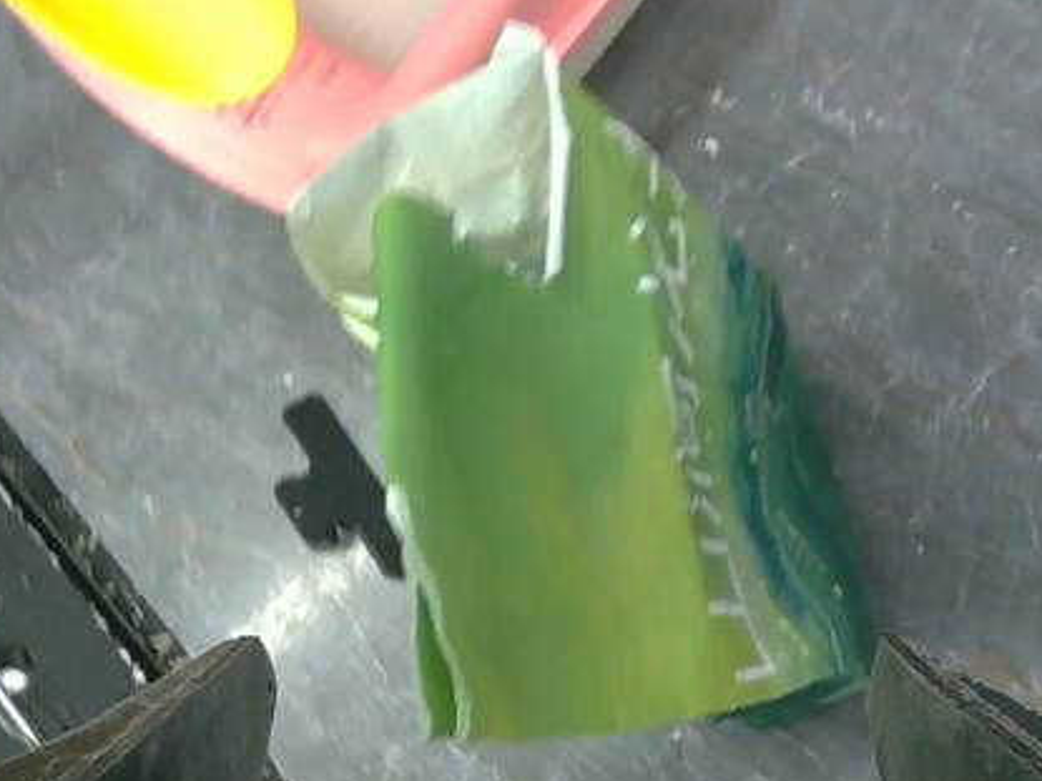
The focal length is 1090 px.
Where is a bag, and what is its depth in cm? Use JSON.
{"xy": [613, 490], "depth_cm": 26.5}
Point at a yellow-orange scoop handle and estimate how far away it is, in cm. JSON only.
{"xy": [161, 6], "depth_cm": 24.8}
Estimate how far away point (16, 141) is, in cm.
57.5
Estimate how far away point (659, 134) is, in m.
0.524
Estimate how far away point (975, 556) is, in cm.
47.7
